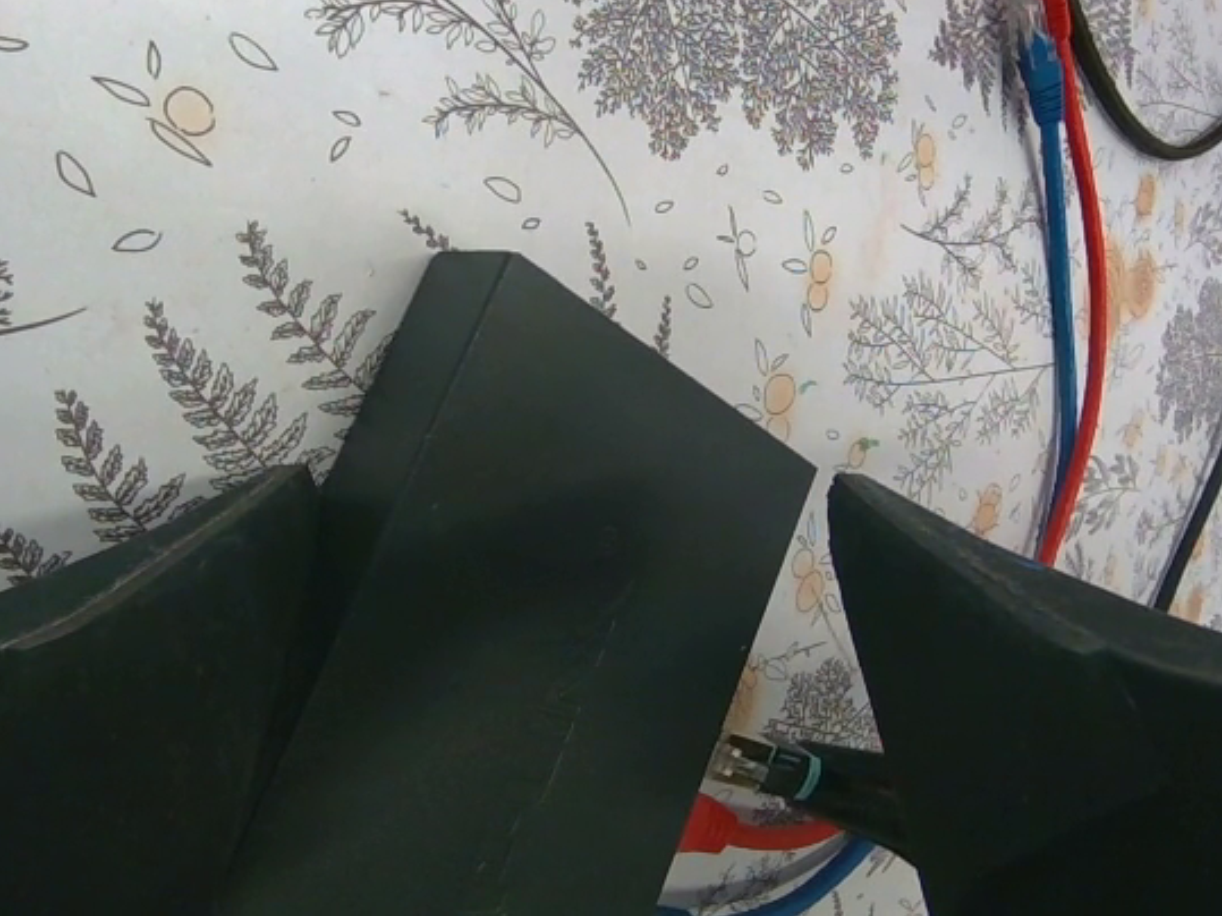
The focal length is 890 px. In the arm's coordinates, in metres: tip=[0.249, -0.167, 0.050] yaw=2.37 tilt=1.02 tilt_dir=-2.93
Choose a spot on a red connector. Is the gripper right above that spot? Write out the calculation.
Red connector: pixel (713, 830)
Spot straight below the gripper: (550, 487)
Error right in the image ≈ 0.064 m
Error up in the image ≈ -0.096 m
Image right, in the arm's axes = (cos(yaw), sin(yaw)) = (cos(2.37), sin(2.37)) = (-0.717, 0.697)
Image up, in the arm's axes = (-sin(yaw), cos(yaw)) = (-0.697, -0.717)
Move = error right × image right + error up × image up = 0.064 × (-0.717, 0.697) + (-0.096) × (-0.697, -0.717) = (0.021, 0.113) m
Goal = tip + move = (0.249, -0.167) + (0.021, 0.113) = (0.270, -0.054) m
Distance to move = √(0.021² + 0.113²) = 0.115 m
Lined up (within 0.02 m)? 0.115 ≥ 0.02, so no
